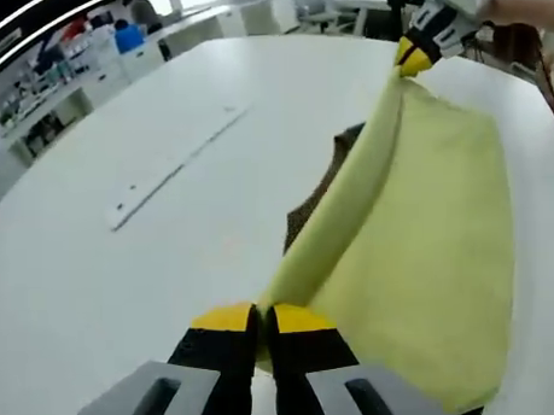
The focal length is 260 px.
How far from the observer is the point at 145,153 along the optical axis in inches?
14.19

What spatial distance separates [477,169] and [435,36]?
17.5 centimetres

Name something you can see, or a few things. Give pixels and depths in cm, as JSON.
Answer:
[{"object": "white table", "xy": [81, 274], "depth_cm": 22.9}, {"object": "lifted yellow cloth", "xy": [431, 238], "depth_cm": 18.8}]

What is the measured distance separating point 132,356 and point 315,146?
29.1 centimetres

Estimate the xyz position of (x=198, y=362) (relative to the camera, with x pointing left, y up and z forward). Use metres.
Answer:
(0.024, -0.050, 0.068)

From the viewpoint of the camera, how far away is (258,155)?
0.995 feet

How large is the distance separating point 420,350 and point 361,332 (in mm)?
46

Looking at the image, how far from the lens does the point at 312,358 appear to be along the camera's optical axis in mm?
73

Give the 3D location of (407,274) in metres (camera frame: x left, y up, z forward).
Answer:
(-0.099, -0.051, 0.173)

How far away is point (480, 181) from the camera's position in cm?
20.8

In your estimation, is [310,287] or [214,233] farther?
[214,233]

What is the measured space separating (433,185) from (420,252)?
8.2 centimetres

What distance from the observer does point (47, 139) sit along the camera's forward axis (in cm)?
279.9

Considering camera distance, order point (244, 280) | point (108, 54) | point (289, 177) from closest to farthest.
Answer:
point (244, 280)
point (289, 177)
point (108, 54)

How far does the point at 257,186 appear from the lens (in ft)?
0.883

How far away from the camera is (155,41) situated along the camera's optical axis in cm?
171.8

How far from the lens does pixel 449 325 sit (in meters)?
0.137

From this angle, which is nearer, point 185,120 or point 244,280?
point 244,280
